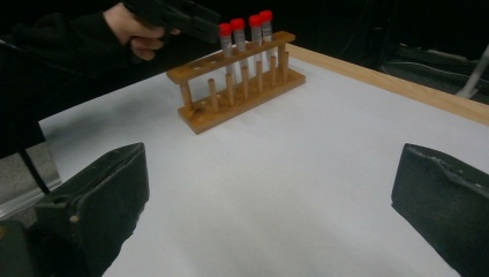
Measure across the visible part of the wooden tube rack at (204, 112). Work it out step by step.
True span ~ 20.1 cm
Edge pixels: (183, 101), (288, 62)
Span in pixels = sqrt((288 - 183)**2 + (101 - 62)**2) = 112 px
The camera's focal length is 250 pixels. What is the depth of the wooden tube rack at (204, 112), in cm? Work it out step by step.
Distance from the camera = focal length * true span / span in pixels = 250 * 20.1 / 112 = 44.9 cm
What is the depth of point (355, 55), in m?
1.545
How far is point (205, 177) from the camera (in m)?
0.326
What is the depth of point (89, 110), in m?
0.474
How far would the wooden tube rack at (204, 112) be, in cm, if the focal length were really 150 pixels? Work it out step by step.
Distance from the camera = focal length * true span / span in pixels = 150 * 20.1 / 112 = 26.9 cm
